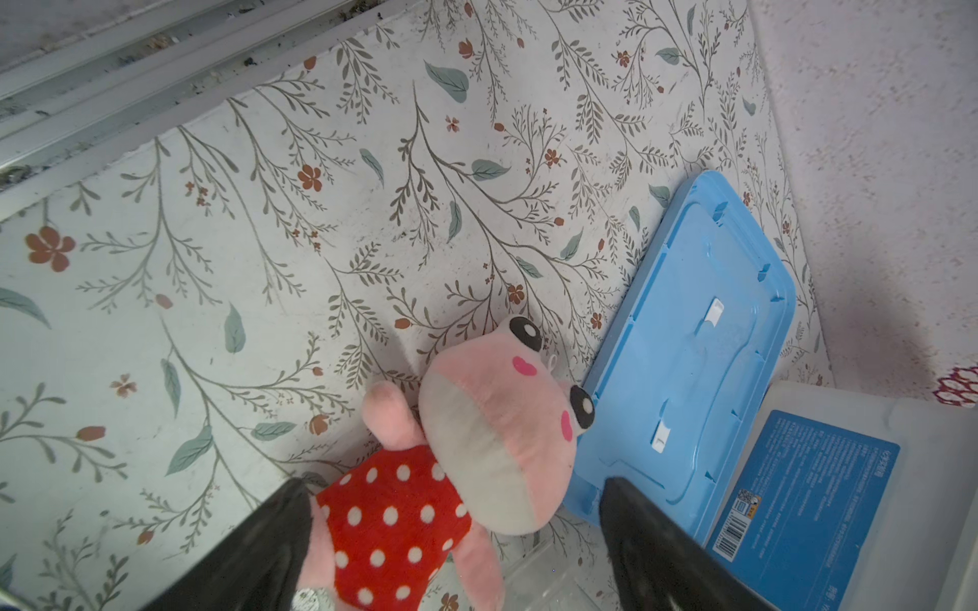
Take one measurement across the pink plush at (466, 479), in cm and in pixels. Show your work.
Actual size: about 11.0 cm
Opposite edges: (376, 436), (548, 519)
Apparent size = sqrt((548 - 376)^2 + (519 - 436)^2) = 191 px
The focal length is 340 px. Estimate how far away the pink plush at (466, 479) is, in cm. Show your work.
Depth = focal length * actual size / apparent size = 340 * 11.0 / 191 = 19.6 cm
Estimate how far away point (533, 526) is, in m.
0.20
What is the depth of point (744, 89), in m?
0.37
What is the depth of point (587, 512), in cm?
31.2
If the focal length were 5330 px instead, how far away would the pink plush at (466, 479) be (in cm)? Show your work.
Depth = focal length * actual size / apparent size = 5330 * 11.0 / 191 = 307.0 cm
